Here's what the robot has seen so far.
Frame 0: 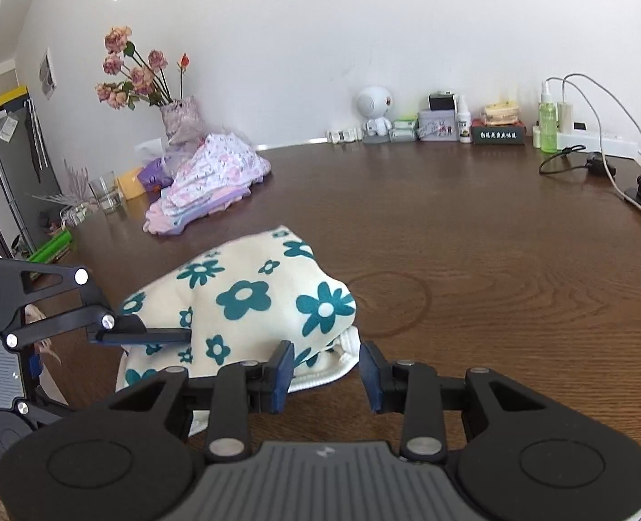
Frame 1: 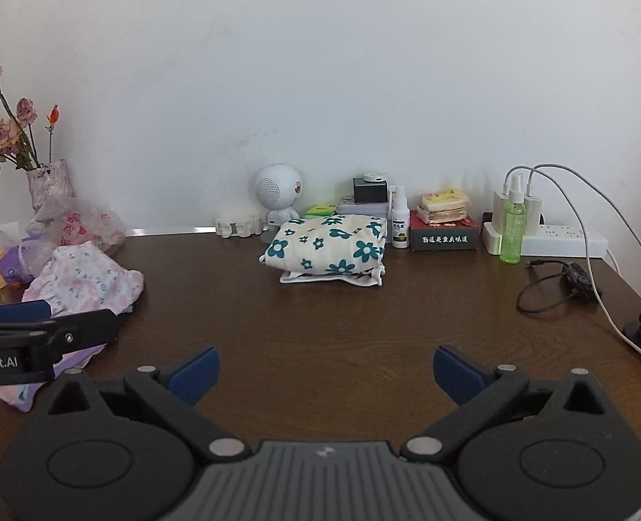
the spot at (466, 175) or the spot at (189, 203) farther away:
spot at (189, 203)
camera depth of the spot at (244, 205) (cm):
65.4
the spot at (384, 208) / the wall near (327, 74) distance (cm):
25.4
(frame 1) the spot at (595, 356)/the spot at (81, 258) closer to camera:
spot at (595, 356)
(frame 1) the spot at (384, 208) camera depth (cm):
51.5
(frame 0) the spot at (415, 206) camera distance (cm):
38.1
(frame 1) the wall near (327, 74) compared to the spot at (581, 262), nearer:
spot at (581, 262)
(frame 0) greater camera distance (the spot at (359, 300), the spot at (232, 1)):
spot at (232, 1)
